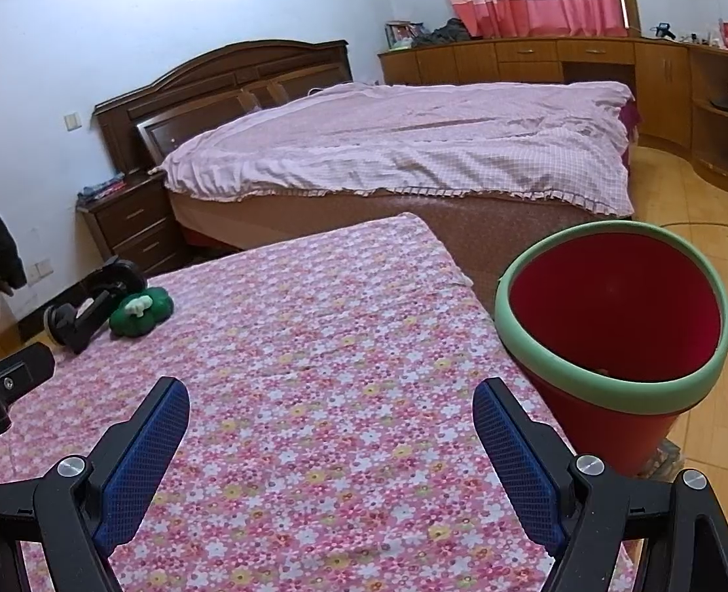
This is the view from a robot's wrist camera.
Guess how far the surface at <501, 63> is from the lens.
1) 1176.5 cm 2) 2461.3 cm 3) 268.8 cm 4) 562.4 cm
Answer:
3)
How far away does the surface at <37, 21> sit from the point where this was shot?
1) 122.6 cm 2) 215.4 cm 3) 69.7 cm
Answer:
1)
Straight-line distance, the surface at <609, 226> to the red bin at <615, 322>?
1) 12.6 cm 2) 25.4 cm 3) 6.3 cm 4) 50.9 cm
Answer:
1)
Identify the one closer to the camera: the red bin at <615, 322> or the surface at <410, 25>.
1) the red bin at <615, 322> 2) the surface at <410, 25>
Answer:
1)
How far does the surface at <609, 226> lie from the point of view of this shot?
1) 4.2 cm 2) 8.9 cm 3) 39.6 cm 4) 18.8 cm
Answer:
3)
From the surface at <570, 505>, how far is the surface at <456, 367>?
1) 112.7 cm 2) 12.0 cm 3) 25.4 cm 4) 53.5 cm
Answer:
3)
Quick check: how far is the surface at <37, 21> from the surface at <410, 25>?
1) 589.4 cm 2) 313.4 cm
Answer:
2)
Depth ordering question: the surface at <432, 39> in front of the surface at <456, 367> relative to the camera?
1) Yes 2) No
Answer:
2)
